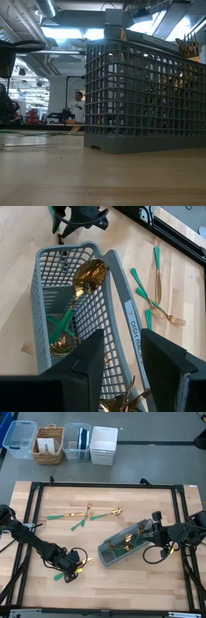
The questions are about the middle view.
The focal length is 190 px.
To aim the arm at the gold spoon at 88,278, jog it 3.3 cm left and 0.4 cm up.
To be in line with the caddy at 88,315, the fingertips should slide 3.9 cm left.
The forward distance from the fingertips along the gripper's axis to the caddy at 88,315 is 20.6 cm.
